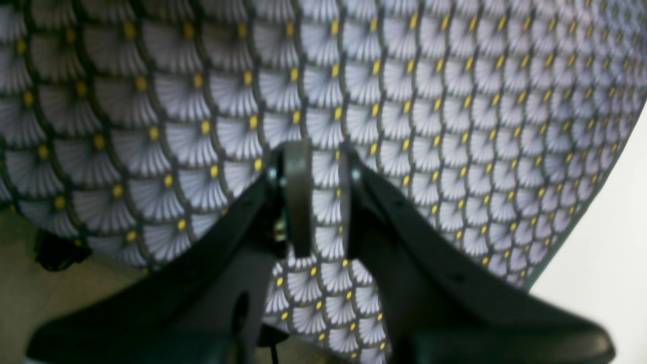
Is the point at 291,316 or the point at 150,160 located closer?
the point at 150,160

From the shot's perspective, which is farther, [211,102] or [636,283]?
[636,283]

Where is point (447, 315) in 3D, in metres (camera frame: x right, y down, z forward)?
(0.024, 0.026, 0.054)

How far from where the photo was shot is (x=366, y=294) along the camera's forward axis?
0.744 feet

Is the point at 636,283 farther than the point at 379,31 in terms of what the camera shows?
Yes

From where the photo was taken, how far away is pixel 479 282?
0.056 m

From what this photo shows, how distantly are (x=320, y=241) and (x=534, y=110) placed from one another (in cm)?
21.6

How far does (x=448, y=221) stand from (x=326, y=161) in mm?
125

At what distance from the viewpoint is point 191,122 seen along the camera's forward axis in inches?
6.21

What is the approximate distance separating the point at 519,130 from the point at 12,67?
0.337 m

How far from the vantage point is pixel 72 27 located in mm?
133

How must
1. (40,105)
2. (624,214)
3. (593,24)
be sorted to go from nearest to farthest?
(40,105), (593,24), (624,214)

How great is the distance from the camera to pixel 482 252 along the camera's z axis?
25.7 centimetres

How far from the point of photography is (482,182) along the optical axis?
9.40 inches

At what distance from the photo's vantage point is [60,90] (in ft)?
0.446

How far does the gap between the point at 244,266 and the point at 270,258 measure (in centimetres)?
2.3

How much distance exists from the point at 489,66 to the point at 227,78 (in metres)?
0.193

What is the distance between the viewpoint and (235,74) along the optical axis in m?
0.160

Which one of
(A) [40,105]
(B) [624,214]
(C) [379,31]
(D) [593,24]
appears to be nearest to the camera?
(A) [40,105]

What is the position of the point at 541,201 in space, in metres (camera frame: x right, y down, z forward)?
(0.211, 0.018, 0.267)

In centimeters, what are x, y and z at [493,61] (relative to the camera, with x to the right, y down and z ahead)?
(13.1, -9.4, 21.3)

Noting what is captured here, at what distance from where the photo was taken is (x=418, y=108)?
0.201 metres

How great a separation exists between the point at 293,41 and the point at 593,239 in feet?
1.259
